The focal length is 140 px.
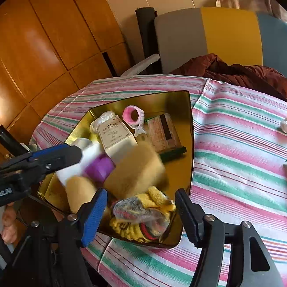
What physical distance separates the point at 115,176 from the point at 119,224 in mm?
70

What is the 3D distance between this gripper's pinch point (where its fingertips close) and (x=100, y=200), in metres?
0.04

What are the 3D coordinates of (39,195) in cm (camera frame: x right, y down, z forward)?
(-21.2, 10.2, 20.0)

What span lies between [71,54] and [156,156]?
1127 millimetres

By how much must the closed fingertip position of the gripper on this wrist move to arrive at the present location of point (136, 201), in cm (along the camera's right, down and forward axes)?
(-0.4, 0.9, -0.4)

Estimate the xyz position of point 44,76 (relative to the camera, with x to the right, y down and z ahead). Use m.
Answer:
(-0.693, -0.495, 0.682)

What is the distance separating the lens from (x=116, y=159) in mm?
222

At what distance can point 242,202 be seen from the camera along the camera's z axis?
0.14 m

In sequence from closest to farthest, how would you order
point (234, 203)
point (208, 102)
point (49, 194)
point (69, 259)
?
point (69, 259) → point (234, 203) → point (49, 194) → point (208, 102)

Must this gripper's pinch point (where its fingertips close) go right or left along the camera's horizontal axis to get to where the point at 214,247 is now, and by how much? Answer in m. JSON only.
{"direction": "right", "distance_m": 0.038}

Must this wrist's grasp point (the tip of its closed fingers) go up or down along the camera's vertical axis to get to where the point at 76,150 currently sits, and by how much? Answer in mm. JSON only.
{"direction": "up", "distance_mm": 41}

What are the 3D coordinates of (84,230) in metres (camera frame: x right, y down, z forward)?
(-0.034, 0.050, 0.061)

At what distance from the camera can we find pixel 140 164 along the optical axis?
16.6 cm

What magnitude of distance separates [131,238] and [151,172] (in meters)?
0.08

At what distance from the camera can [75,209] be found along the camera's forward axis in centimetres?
14.1

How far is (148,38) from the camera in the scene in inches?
34.81

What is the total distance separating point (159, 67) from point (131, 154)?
3.358ft

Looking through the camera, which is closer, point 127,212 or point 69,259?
point 69,259

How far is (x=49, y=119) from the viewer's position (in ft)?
2.17

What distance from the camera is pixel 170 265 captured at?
0.374 feet

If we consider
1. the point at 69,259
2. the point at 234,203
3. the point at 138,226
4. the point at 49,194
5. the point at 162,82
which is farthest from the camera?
the point at 162,82

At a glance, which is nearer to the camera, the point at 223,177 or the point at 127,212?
the point at 127,212

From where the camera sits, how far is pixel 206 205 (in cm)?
15.6

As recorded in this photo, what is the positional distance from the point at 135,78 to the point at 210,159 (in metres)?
0.50

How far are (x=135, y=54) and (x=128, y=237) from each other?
1.60 m

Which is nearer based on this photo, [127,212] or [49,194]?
[127,212]

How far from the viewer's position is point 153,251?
0.13m
